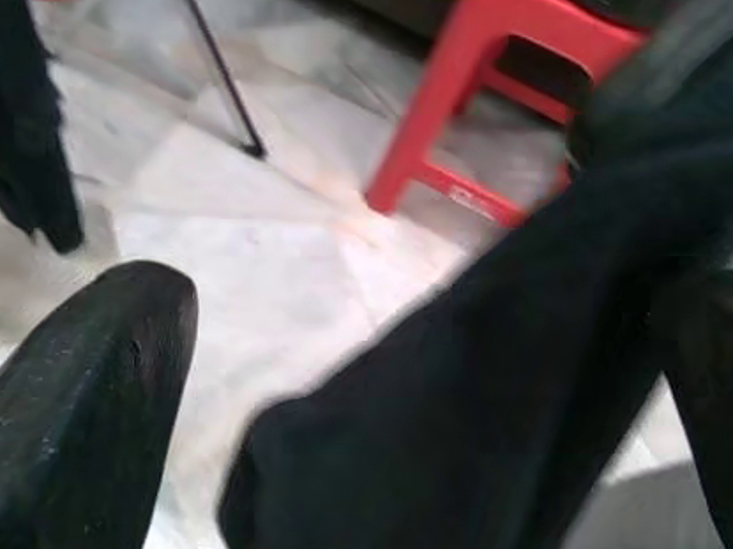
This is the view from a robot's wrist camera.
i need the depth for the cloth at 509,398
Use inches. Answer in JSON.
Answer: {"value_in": 4.3}
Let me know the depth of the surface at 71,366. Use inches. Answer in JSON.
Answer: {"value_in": 2.7}
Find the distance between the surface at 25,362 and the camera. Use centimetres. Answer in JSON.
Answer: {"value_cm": 7.0}
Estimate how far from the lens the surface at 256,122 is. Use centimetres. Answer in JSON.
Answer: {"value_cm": 122.1}
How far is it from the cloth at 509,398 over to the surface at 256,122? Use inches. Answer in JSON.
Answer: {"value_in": 45.8}
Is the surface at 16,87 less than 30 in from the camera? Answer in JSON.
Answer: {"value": true}
